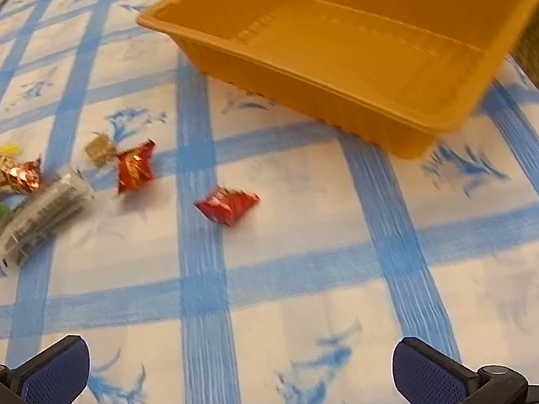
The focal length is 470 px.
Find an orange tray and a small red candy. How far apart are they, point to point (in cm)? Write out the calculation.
Orange tray: pixel (386, 44), depth ~ 37.9 cm
Small red candy: pixel (222, 206), depth ~ 28.1 cm
Gap in the image plane ~ 20.4 cm
Depth gap = 37.9 - 28.1 = 9.8 cm
Distance = sqrt(gap in the image plane**2 + depth gap**2) = sqrt(20.4**2 + 9.8**2) = 22.6 cm
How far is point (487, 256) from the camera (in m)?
0.246
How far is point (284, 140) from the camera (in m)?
0.330
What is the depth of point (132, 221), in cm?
31.4
